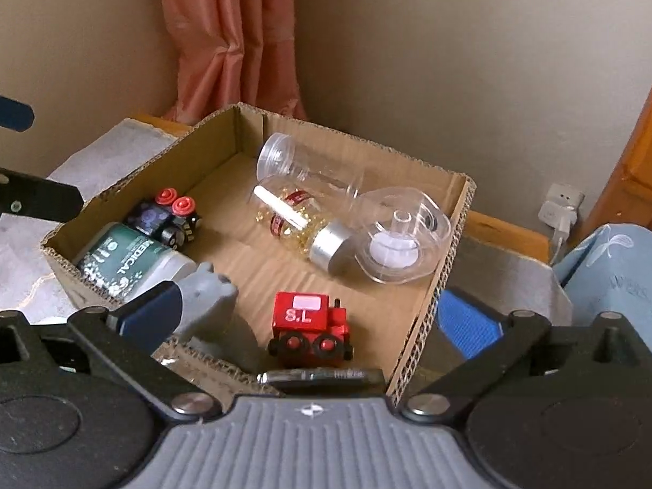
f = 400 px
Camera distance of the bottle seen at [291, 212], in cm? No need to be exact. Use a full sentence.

Seen from the camera, the bottle seen at [291, 212] lies at a depth of 32cm.

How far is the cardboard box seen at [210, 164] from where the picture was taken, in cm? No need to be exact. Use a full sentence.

The cardboard box seen at [210, 164] sits 41cm from the camera.

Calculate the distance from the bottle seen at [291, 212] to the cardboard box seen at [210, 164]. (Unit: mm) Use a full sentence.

distance from the bottle seen at [291, 212] to the cardboard box seen at [210, 164] is roughly 131mm

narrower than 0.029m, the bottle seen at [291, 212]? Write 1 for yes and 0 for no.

0

